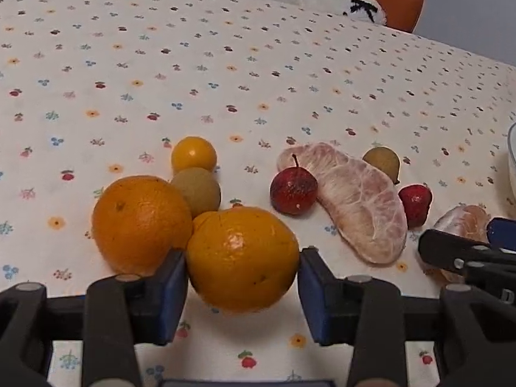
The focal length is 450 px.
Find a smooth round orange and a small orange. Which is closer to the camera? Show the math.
Smooth round orange: at (140, 218), depth: about 16.7 cm
Small orange: at (191, 152), depth: about 22.9 cm
Depths: 16.7 < 22.9
Closer: smooth round orange
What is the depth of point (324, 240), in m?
0.234
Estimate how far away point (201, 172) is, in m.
0.214
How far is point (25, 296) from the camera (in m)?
0.090
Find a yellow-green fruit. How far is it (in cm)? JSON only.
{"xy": [198, 185], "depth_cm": 20.8}
